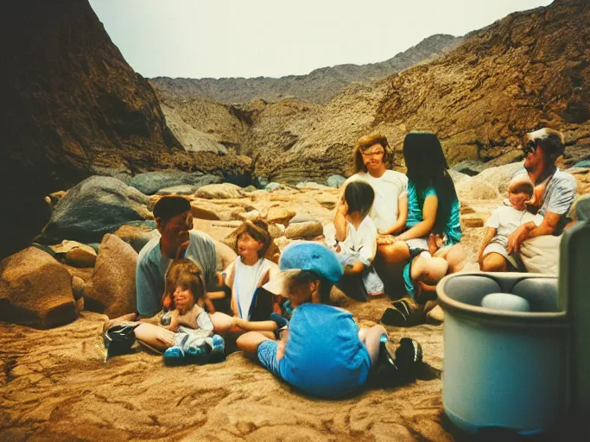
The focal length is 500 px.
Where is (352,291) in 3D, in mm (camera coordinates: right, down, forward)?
(336, 415, 2967)

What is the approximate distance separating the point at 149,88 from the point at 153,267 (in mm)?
1439

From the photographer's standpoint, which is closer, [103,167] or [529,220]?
[529,220]

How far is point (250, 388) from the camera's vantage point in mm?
2251

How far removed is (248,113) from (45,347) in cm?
251

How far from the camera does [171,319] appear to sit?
2.71 meters

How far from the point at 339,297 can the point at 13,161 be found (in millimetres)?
2127

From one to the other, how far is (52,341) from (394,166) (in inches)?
89.4

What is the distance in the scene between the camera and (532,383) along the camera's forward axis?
5.34ft

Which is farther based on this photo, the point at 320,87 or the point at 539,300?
the point at 320,87

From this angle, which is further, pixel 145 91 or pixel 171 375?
pixel 145 91

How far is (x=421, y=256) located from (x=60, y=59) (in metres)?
2.52

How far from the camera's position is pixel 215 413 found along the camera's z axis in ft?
6.67

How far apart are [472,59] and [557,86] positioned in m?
0.56

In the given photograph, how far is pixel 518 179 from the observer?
2.67 metres

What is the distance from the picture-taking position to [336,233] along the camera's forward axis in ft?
10.1

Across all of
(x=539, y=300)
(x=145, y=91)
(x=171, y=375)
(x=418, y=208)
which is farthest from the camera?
(x=145, y=91)

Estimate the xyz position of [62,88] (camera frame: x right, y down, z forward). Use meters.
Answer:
(-1.45, -0.82, 3.14)

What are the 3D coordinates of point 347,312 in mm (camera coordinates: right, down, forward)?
(244, 425, 2327)

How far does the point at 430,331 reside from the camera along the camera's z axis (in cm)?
277

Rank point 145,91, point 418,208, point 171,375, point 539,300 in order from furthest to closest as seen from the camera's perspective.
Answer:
point 145,91 > point 418,208 > point 171,375 > point 539,300

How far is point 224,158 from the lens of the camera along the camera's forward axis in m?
4.34

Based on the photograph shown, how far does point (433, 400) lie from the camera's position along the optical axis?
6.77 feet
